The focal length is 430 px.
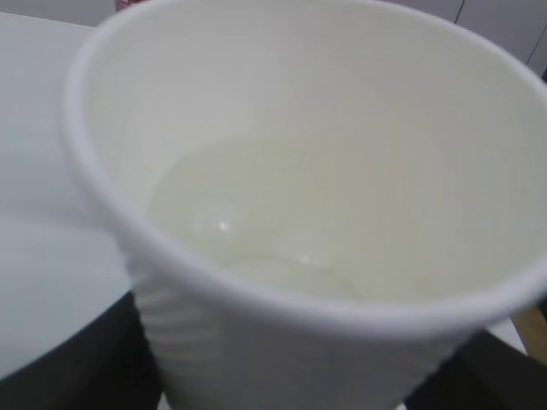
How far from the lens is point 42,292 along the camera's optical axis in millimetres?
216

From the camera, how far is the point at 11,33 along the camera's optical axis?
0.45 metres

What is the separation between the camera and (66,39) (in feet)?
1.55

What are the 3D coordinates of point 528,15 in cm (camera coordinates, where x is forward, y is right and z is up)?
(99.1, 58.5, 43.5)

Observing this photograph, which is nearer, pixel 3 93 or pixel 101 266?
pixel 101 266

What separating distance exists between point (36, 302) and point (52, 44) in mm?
344

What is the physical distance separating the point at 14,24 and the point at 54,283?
1.265ft

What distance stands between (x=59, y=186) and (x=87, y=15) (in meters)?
0.44

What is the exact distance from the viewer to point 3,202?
0.26 meters

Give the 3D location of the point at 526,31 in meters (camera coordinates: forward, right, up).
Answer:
(1.014, 0.591, 0.406)

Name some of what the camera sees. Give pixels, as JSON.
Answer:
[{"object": "paper cup", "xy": [299, 125]}]

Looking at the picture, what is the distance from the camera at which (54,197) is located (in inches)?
10.76

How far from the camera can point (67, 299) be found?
216 mm

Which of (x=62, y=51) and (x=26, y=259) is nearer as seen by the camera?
(x=26, y=259)

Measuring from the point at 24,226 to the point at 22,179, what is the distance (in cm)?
4.7

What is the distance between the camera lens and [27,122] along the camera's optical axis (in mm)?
333

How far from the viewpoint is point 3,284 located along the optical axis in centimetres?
21.5

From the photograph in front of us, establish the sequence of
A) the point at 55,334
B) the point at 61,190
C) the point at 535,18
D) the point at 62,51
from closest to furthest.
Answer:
the point at 55,334
the point at 61,190
the point at 62,51
the point at 535,18
